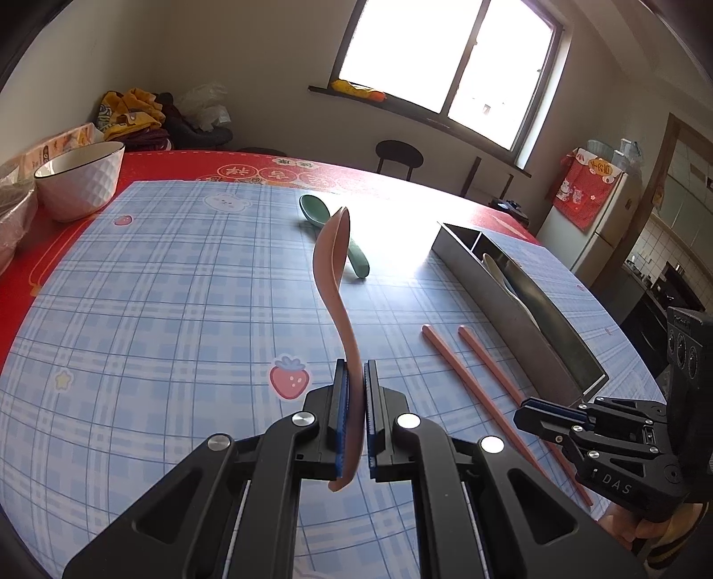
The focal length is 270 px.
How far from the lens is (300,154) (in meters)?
1.161

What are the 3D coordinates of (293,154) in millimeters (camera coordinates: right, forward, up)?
(-286, 1150, 667)

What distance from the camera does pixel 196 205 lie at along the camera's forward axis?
286mm

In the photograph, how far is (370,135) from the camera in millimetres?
1180

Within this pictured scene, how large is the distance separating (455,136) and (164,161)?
1432mm

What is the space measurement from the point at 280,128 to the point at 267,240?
107.9 centimetres

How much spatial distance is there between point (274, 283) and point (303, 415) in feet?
0.519

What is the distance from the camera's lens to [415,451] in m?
0.067

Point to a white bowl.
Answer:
[79,178]

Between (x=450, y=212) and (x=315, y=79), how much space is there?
95.1cm

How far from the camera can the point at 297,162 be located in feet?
1.744

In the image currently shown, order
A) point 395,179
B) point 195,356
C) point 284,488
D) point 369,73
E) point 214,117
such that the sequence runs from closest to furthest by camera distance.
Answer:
1. point 284,488
2. point 195,356
3. point 395,179
4. point 214,117
5. point 369,73

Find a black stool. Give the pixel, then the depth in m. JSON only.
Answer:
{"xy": [399, 156], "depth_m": 1.212}

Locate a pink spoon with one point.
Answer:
[331,267]

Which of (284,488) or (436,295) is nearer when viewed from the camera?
(284,488)

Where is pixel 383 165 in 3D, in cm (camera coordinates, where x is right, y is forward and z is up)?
(14.5, 127.2, 65.8)

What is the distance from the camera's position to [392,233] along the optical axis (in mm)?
365

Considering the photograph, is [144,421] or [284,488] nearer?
[284,488]

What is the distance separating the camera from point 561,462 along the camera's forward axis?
0.487ft

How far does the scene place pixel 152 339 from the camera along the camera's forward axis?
5.68 inches
